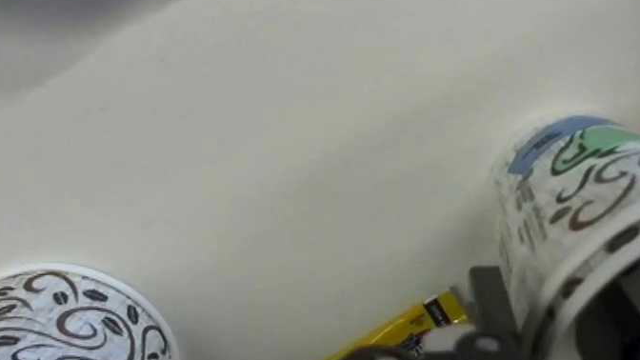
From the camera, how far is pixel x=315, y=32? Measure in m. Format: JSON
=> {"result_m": 0.240}
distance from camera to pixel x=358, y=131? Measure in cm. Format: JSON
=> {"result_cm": 25.2}
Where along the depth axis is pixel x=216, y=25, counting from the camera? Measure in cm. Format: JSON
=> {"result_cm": 24.1}
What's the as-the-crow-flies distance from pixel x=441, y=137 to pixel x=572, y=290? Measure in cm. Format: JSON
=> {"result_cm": 11.5}
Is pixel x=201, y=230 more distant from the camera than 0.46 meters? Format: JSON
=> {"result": false}
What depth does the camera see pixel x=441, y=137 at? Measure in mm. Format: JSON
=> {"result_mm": 252}
